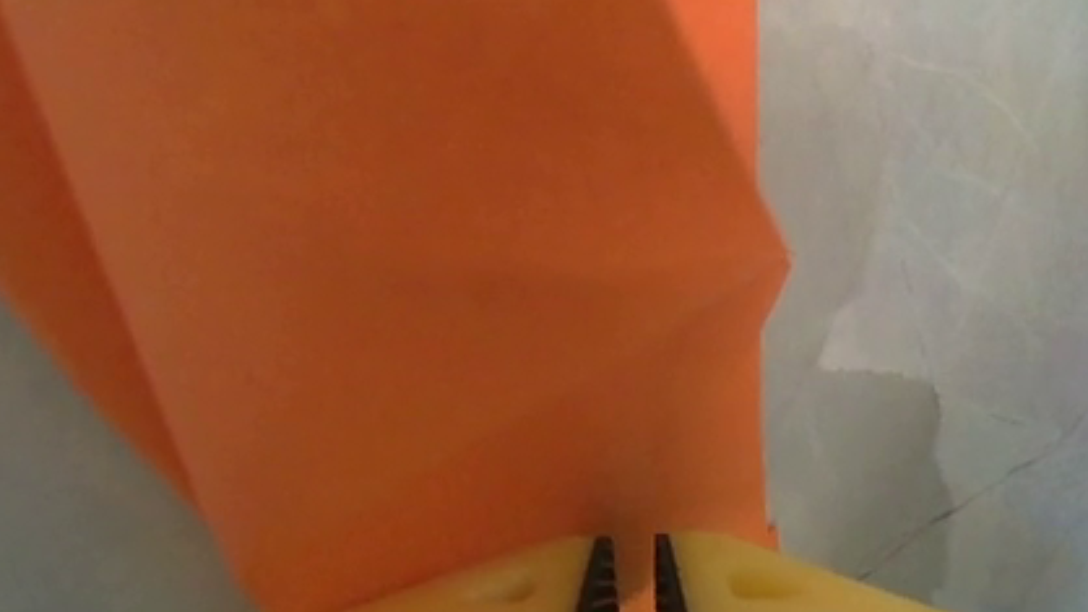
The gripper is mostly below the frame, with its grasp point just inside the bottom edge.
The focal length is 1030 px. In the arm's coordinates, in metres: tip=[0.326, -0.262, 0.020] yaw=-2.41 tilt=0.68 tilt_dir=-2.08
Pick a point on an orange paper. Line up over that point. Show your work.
Orange paper: at (402, 89)
Spot straight below the gripper: (619, 575)
Error right in the image ≈ -0.019 m
Error up in the image ≈ 0.046 m
Image right, in the arm's axes = (cos(yaw), sin(yaw)) = (cos(-2.41), sin(-2.41)) = (-0.744, -0.668)
Image up, in the arm's axes = (-sin(yaw), cos(yaw)) = (0.668, -0.744)
Move = error right × image right + error up × image up = -0.019 × (-0.744, -0.668) + 0.046 × (0.668, -0.744) = (0.045, -0.022) m
Target = tip + move = (0.326, -0.262) + (0.045, -0.022) = (0.371, -0.284) m
Distance to move = √(0.045² + (-0.022)²) = 0.050 m
Lined up before moving (within 0.02 m)? 0.050 ≥ 0.02, so no
